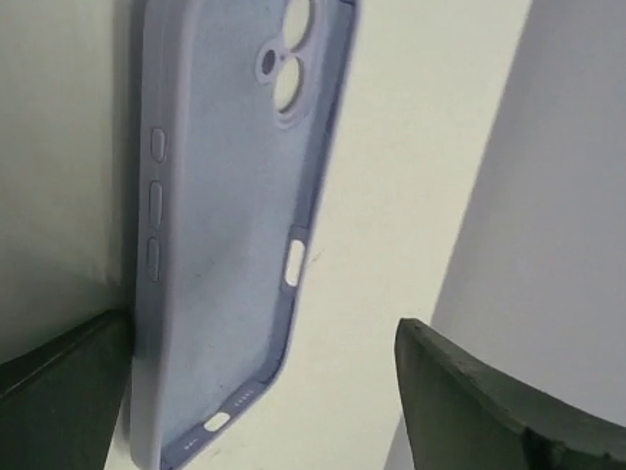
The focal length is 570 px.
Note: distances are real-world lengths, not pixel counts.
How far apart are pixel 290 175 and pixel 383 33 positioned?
6.4 centimetres

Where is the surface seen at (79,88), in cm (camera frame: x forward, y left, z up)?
(11.0, 4.6, 2.9)

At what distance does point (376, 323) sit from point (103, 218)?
0.743 feet

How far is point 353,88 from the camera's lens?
19.9cm

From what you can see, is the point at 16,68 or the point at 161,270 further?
the point at 161,270

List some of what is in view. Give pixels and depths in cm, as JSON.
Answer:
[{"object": "phone case", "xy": [231, 199], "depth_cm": 15.8}]

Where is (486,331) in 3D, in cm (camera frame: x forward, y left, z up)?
(44.4, -13.4, -7.6)

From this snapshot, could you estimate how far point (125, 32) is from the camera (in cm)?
11.3

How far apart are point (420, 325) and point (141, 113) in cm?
8.2

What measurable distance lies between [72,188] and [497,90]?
10.95 inches

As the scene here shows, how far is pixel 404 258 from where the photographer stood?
32.6cm

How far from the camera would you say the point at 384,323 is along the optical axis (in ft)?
1.137

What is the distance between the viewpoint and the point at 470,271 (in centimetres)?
43.3

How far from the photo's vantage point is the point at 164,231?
5.26 inches

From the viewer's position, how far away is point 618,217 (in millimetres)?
353

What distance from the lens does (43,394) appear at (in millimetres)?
96

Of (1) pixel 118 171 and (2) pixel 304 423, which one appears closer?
(1) pixel 118 171

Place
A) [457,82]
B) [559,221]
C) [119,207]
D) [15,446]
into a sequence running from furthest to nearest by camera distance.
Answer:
[559,221]
[457,82]
[119,207]
[15,446]
